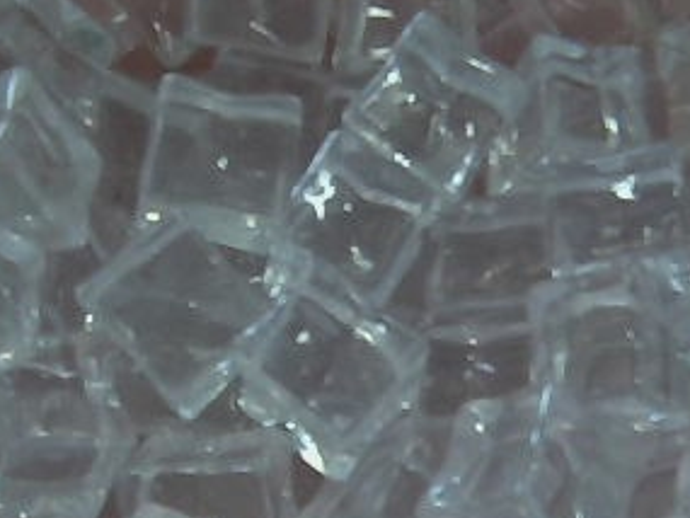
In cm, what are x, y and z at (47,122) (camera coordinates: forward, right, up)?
(17.5, -4.5, 2.1)

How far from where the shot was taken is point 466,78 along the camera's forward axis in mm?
186

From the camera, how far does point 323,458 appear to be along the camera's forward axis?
0.166 metres

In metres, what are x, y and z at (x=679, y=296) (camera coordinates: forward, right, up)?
(0.175, 0.052, -0.006)

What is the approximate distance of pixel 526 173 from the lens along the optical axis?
184 mm

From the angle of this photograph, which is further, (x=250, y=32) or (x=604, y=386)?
(x=250, y=32)

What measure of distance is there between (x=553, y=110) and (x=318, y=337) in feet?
0.176

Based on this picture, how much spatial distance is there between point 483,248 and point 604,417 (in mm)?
34

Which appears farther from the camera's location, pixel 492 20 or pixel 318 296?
pixel 492 20

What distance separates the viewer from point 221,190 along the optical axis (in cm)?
18.1

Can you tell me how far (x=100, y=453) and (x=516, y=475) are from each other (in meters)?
0.062

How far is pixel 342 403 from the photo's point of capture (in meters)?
0.169

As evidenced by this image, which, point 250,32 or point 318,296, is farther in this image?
point 250,32

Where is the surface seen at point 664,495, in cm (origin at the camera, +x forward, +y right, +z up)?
(16.0, 4.6, -3.4)

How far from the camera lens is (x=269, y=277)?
17.6cm

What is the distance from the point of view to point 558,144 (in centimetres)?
18.4

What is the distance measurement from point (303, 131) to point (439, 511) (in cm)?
6.7

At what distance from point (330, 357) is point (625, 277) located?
4.7cm

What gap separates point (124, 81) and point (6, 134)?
31 mm

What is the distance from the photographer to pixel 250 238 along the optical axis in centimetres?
17.8

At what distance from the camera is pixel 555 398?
166 millimetres
